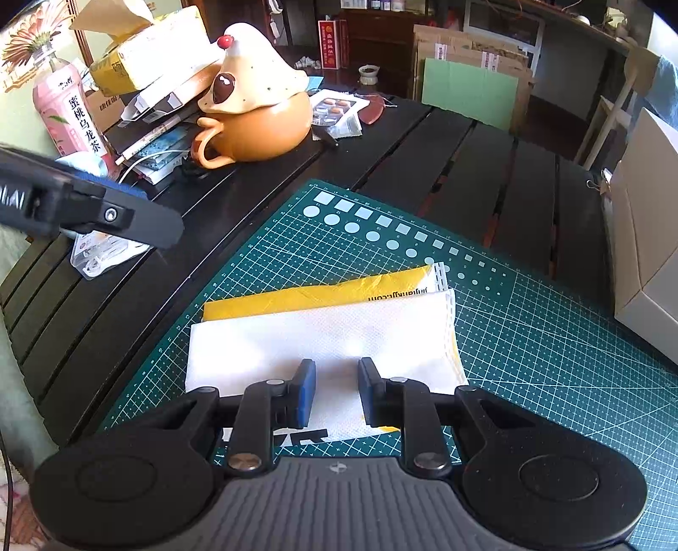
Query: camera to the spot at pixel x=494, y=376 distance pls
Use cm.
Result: 16.6 centimeters.
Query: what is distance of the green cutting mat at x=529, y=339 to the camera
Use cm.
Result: 17.7 centimeters.
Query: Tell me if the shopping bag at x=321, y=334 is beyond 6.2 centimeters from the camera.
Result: Yes.
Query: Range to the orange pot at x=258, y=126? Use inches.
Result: 9.6 inches.
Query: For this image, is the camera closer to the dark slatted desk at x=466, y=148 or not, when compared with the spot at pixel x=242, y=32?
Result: No.
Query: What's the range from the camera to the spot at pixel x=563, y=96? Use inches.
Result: 49.3 inches.
